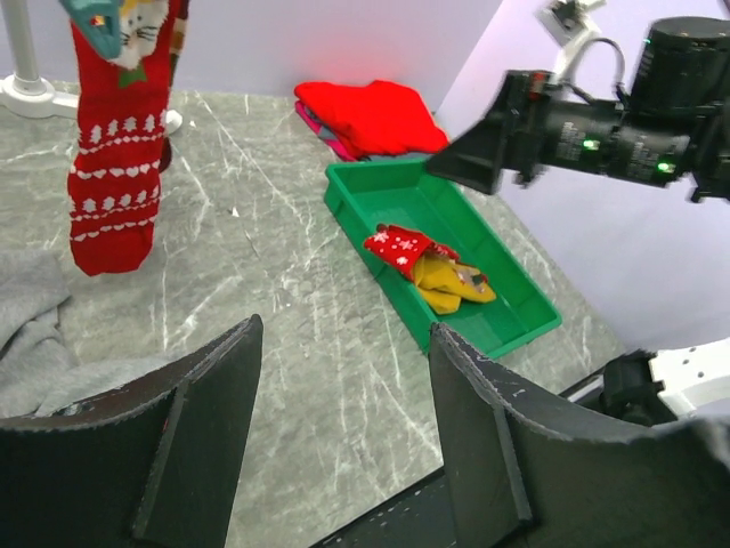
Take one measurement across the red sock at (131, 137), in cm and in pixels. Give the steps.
True size ≈ 6.0 cm
Opposite edges: (80, 133), (164, 140)
Size in pixels = sqrt((164 - 80)^2 + (140 - 133)^2) = 84 px
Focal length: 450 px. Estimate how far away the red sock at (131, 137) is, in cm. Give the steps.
Depth = focal length * true size / size in pixels = 450 * 6.0 / 84 = 32.1 cm
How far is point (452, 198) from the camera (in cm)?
79.9
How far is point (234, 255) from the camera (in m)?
0.584
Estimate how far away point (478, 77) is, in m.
1.011
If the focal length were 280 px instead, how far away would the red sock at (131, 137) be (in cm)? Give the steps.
Depth = focal length * true size / size in pixels = 280 * 6.0 / 84 = 20.0 cm
